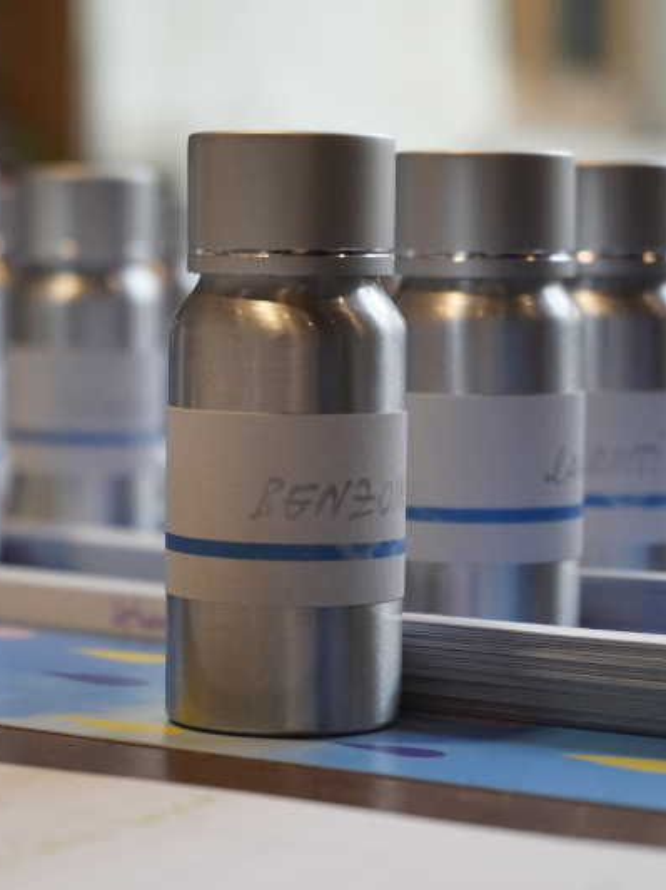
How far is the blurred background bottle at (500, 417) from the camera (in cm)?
49.7
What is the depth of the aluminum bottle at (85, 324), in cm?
63.0
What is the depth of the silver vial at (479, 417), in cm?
49.7
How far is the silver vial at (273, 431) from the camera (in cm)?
42.4
